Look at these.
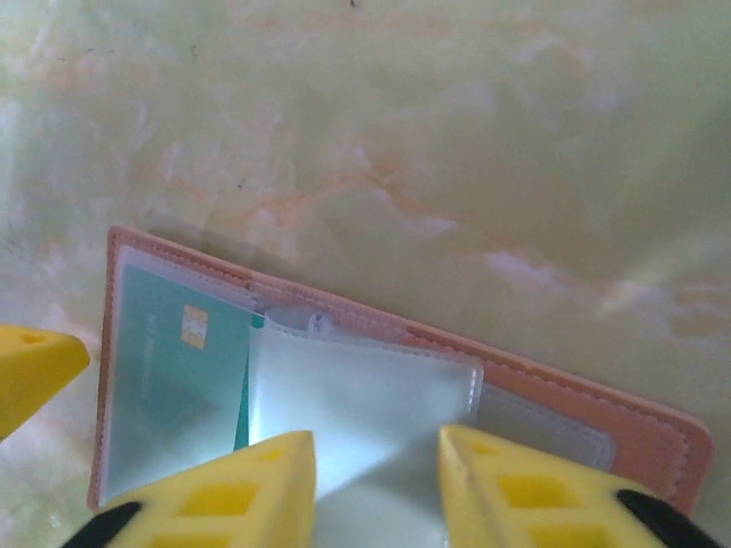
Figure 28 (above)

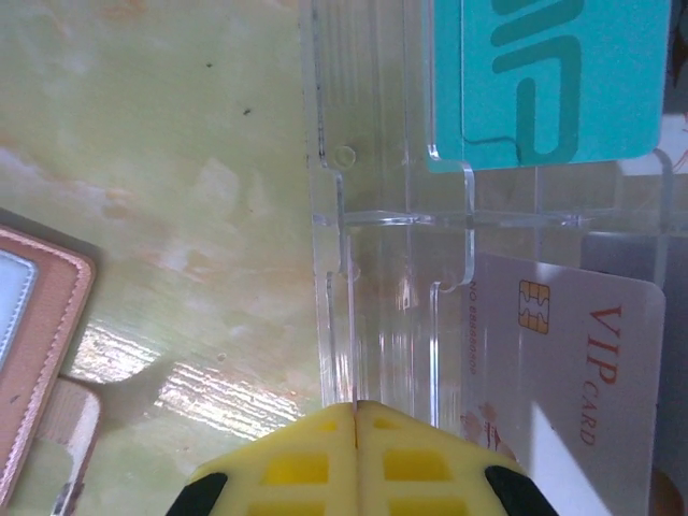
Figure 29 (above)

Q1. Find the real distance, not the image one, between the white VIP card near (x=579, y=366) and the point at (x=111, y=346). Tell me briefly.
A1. I get 0.133 meters.

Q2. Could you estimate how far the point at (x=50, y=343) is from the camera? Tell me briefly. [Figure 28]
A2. It's 0.144 meters away.

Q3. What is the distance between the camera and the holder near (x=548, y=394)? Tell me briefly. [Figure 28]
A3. It's roughly 0.087 meters from the lens.

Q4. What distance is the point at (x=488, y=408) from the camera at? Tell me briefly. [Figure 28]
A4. I'd estimate 0.092 meters.

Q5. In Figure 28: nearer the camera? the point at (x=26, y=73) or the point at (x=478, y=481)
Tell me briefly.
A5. The point at (x=478, y=481), I think.

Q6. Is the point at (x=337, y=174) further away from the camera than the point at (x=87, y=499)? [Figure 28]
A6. no

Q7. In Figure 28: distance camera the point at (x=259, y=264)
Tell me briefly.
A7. 0.121 meters, roughly.

